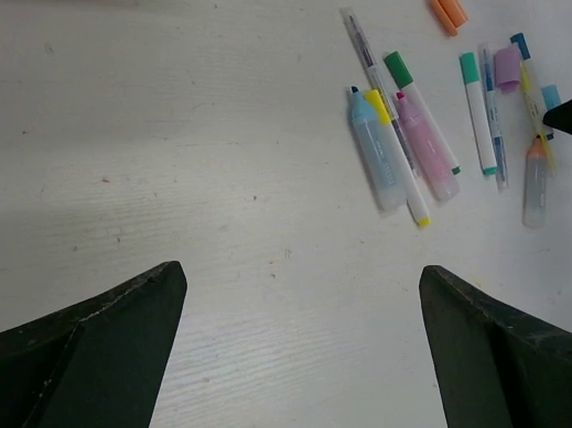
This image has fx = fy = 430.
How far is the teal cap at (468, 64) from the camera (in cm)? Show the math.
Actual span ~ 3.0 cm
Edge pixels: (466, 53), (472, 82)
Apparent span = sqrt((472 - 466)**2 + (82 - 53)**2) = 30 px
Distance = focal length * actual span / apparent span = 430 * 3.0 / 30 = 43.0 cm
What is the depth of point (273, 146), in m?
0.313
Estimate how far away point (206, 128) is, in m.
0.289
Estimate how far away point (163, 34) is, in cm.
28.2
